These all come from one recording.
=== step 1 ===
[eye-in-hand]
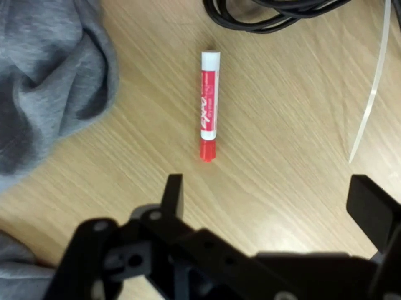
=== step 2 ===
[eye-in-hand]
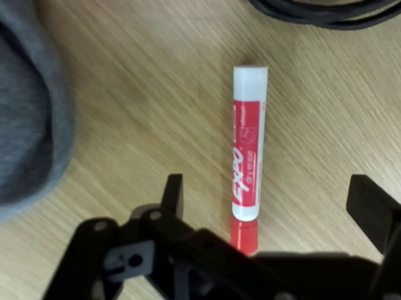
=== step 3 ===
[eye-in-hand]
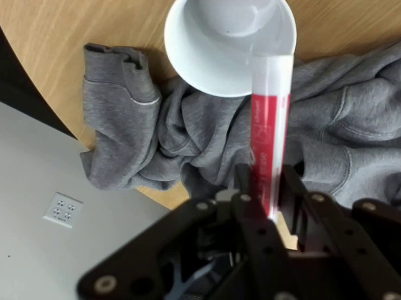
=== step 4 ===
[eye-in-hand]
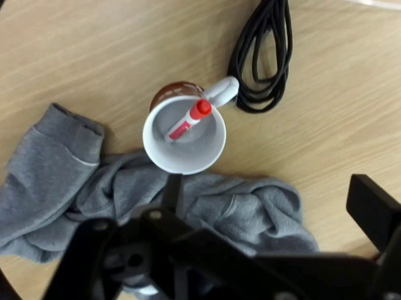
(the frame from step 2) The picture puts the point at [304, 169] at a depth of 0.195 metres.
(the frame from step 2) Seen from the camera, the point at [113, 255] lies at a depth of 0.102 metres.
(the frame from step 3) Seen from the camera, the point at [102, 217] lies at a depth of 1.476 metres.
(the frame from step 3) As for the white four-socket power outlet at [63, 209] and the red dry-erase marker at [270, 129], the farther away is the white four-socket power outlet.
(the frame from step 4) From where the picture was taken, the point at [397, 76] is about 0.428 metres away.
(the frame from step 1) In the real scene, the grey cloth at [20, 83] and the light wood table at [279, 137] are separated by 0.262 metres, point to point.
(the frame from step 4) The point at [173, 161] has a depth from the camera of 0.364 metres.
